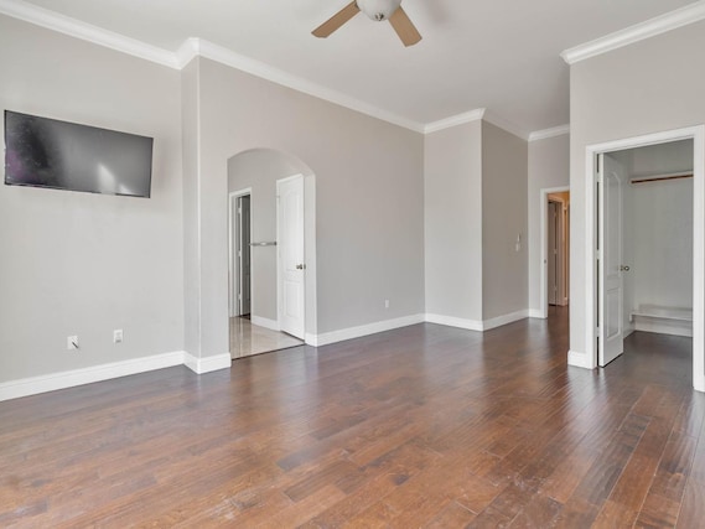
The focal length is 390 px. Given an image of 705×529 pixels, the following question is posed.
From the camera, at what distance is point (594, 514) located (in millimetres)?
1692

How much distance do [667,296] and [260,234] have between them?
5.73 metres

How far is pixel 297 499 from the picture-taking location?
1873 millimetres

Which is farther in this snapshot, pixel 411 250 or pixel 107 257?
pixel 411 250

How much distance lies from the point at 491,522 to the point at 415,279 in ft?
14.4

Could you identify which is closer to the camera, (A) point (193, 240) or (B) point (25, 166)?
(B) point (25, 166)

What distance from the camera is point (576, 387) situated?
3.20 meters

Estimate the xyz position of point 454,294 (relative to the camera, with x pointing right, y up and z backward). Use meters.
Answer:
(1.50, -0.44, -5.75)

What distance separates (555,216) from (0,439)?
8041mm

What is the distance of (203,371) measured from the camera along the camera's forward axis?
3779 mm

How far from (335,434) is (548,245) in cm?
574

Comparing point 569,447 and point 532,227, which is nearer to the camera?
point 569,447

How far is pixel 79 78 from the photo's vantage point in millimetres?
3452

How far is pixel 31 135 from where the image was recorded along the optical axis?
308 centimetres

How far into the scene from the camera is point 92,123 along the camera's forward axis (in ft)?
11.5

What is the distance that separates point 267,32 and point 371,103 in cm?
189

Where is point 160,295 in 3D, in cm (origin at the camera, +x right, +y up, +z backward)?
(-187, -30, -394)

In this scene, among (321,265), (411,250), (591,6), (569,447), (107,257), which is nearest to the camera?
(569,447)

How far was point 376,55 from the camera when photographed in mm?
3845

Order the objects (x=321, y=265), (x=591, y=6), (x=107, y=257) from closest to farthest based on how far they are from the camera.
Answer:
(x=591, y=6) → (x=107, y=257) → (x=321, y=265)

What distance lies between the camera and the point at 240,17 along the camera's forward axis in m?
3.27

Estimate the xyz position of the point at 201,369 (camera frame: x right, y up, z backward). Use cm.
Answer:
(-141, -99, -377)

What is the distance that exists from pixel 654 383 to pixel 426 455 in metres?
2.35
